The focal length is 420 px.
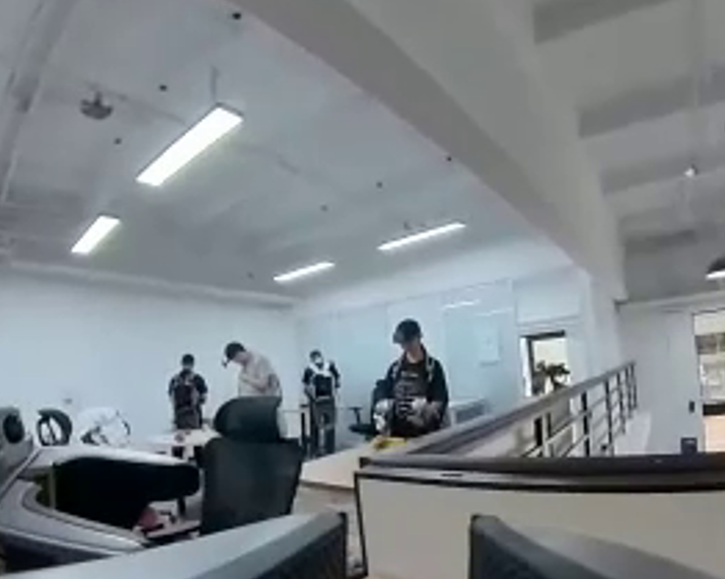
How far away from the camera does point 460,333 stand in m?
5.972

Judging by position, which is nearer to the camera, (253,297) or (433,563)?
(433,563)

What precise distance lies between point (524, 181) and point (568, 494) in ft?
6.085

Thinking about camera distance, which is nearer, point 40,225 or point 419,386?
point 419,386

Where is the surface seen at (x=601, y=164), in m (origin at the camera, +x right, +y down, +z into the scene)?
(2.959, -1.611, 4.653)

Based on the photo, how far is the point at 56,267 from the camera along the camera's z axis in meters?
5.194

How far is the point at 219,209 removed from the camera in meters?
5.973

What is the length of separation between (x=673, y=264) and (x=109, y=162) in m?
7.765

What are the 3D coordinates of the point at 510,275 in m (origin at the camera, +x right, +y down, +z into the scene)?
(2.116, -0.218, 5.744)

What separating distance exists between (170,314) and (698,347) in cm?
833.5

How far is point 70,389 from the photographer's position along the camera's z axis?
5.214 metres

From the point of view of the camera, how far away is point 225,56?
3126 mm

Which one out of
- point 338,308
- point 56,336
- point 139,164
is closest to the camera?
point 139,164

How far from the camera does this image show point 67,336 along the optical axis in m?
5.363

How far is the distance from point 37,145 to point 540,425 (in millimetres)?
5246

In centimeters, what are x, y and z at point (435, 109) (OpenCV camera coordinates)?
(26.7, -68.4, 150.5)

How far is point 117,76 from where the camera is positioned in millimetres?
3119

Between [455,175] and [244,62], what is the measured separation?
3.139 metres

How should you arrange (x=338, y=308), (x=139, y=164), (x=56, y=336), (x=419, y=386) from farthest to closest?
(x=338, y=308)
(x=56, y=336)
(x=139, y=164)
(x=419, y=386)

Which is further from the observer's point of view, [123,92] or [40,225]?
[40,225]

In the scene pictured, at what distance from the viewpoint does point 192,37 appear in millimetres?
2868

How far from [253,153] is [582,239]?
358.5 centimetres

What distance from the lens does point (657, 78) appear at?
327.0 centimetres
